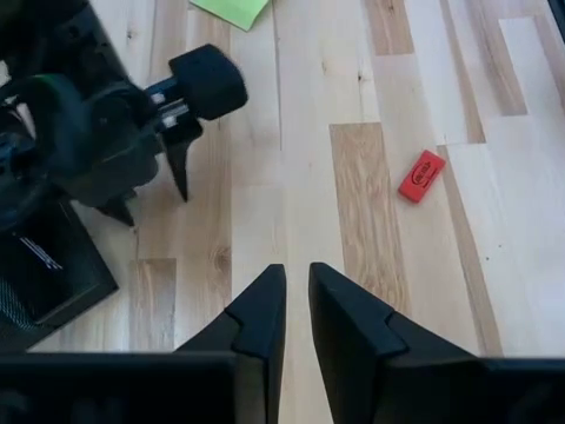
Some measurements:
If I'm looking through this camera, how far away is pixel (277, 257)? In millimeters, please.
299 mm.
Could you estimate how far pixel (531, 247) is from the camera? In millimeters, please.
305 mm.
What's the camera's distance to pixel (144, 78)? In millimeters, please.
357 mm.
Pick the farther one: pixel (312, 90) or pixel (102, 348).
Pixel (312, 90).
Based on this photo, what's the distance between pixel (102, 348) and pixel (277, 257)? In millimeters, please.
146 mm.
